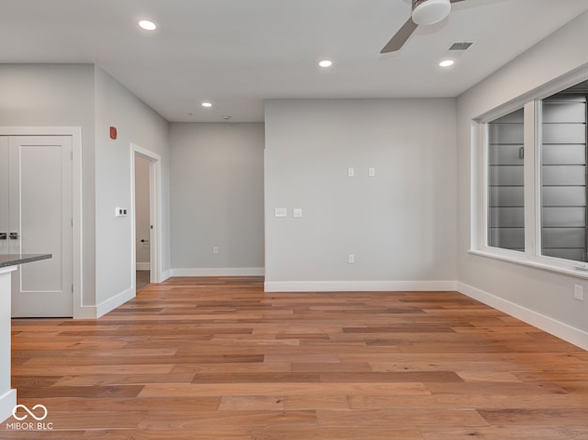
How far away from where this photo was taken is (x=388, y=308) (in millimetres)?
4048

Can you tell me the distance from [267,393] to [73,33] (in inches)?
135

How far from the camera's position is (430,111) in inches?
194

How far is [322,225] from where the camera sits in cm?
494

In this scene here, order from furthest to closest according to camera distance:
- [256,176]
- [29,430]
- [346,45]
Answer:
[256,176] > [346,45] > [29,430]

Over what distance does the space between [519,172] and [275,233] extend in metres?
3.06

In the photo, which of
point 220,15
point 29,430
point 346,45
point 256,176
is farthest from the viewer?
point 256,176

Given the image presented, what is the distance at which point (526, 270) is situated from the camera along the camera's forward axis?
11.6ft

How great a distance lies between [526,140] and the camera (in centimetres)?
358

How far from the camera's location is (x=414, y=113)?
4.92 m

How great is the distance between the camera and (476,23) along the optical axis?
2935mm

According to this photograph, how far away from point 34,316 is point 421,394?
3947mm

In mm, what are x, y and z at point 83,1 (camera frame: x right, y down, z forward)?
(-1598, -1660, 2585)

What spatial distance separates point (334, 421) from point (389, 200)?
3571 mm

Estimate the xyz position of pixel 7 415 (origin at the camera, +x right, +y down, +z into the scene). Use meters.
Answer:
(-1.57, 1.07, 1.87)

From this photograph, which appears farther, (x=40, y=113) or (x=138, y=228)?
(x=138, y=228)

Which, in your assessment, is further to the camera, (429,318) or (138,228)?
(138,228)

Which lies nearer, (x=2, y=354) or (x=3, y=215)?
(x=2, y=354)

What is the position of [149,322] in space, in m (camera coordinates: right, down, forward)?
(-1.52, 1.08, 3.59)

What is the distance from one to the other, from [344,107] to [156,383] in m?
4.13

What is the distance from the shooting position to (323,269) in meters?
4.95

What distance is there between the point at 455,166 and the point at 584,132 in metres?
1.91

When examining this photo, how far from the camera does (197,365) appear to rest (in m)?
2.54
